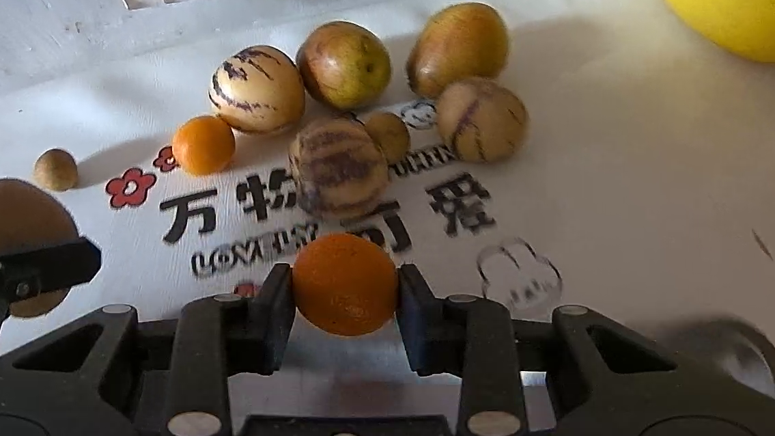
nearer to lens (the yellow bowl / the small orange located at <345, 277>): small orange
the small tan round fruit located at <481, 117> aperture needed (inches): 2.0
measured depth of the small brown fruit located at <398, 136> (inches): 10.7
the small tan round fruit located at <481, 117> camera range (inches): 10.1
